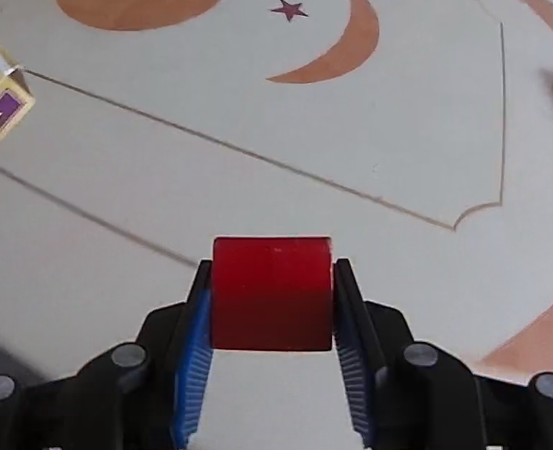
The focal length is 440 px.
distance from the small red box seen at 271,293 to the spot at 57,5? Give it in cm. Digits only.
45.7
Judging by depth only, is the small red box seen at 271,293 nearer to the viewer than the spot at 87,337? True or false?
true
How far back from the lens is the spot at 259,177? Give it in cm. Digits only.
33.2
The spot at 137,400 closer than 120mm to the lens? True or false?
true
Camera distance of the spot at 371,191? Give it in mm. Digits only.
337
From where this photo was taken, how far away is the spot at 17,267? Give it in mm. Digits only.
279
